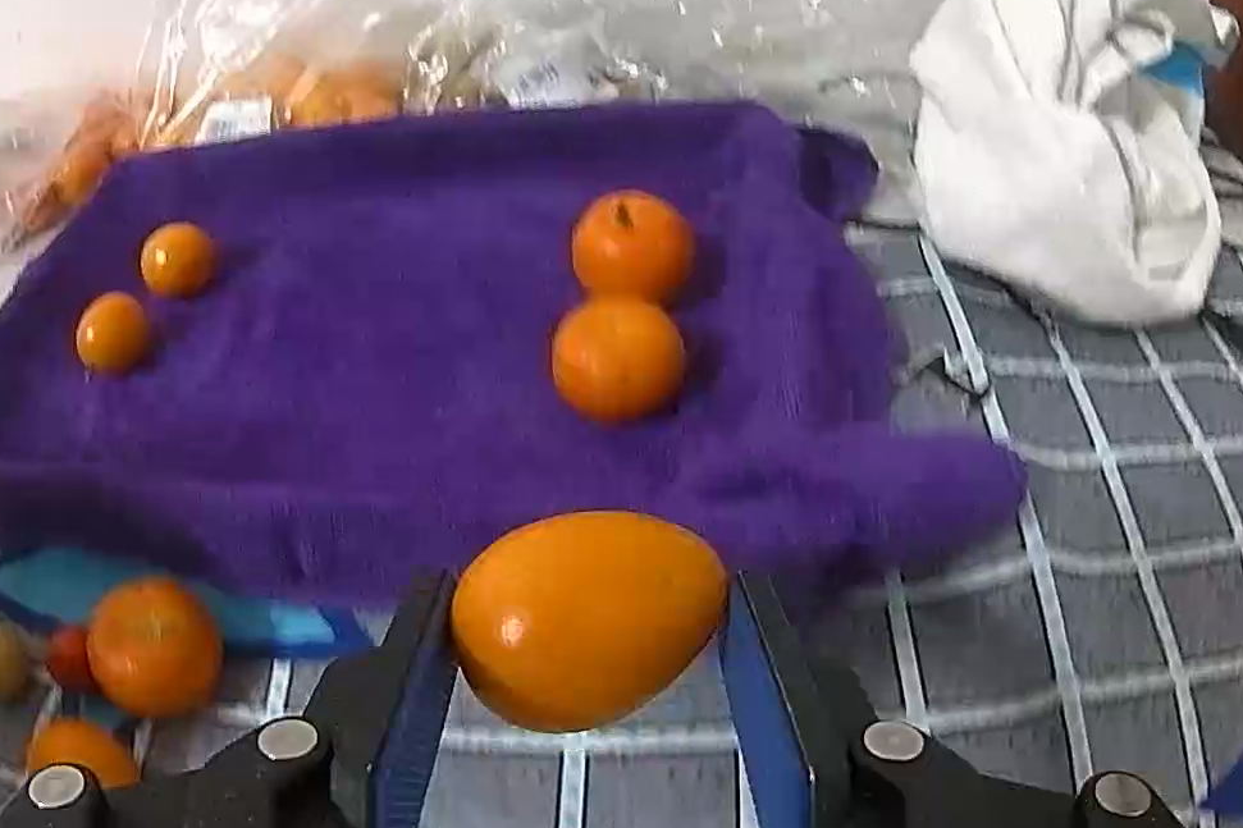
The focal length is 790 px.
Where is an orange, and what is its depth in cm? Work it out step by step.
Pixel: (620, 355)
Edges: (552, 360), (685, 360)
Size in pixels = 685 - 552 = 133 px
Actual size ≈ 4.0 cm
Distance from the camera = focal length · actual size / size in pixels = 790 · 4.0 / 133 = 23.8 cm
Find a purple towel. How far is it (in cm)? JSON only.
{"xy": [334, 424], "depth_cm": 25.9}
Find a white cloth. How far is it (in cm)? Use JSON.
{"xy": [1060, 175], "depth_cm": 22.5}
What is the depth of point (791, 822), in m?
0.070
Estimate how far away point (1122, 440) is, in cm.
21.7
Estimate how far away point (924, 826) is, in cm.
6.1
